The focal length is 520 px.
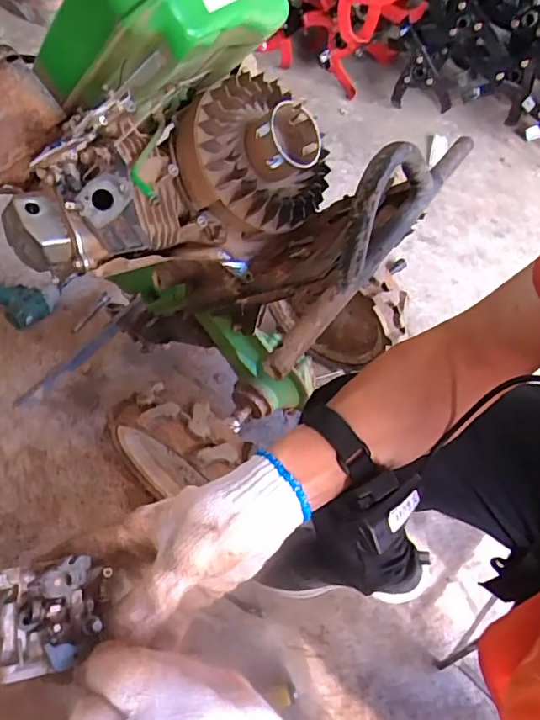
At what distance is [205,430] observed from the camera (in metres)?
0.69

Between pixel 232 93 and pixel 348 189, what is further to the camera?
pixel 348 189

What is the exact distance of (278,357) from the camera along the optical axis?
42.5cm

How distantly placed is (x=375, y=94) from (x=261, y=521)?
1848mm

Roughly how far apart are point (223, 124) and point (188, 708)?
486 mm

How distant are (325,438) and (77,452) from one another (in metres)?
0.75

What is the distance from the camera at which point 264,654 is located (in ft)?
2.58

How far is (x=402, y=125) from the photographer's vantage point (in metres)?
1.71

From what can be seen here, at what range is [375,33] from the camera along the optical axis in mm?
1672

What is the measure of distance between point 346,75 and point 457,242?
0.81m

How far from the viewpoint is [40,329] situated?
47.61 inches

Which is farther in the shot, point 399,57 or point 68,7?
point 399,57

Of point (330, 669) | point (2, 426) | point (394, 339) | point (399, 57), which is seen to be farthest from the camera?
point (399, 57)

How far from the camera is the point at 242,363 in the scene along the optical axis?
34.35 inches

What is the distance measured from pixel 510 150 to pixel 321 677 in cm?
161.9

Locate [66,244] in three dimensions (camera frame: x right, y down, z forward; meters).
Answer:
(-0.195, -0.111, 0.502)

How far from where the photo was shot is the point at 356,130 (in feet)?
5.67

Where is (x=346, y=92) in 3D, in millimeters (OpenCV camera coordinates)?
(273, -951, 1860)

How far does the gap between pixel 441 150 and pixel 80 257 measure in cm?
151.0

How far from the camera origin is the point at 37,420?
1072mm

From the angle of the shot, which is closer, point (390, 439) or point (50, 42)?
point (390, 439)

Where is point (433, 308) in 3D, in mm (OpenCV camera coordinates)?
(390, -123, 1251)

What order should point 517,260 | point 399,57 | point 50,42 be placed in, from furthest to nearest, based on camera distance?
point 399,57 > point 517,260 > point 50,42
